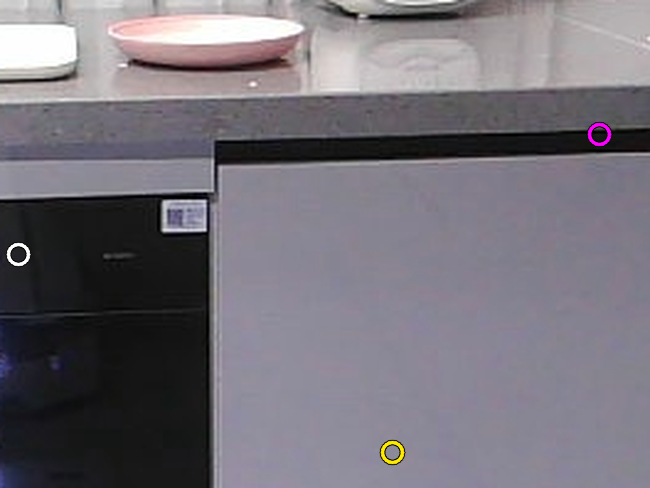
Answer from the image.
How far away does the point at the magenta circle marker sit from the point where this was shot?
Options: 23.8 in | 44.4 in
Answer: 44.4 in
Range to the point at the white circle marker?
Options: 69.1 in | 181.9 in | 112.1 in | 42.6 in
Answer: 42.6 in
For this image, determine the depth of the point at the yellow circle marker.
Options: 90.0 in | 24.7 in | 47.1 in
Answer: 47.1 in
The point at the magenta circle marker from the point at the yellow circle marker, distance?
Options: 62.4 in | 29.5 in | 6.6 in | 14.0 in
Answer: 14.0 in
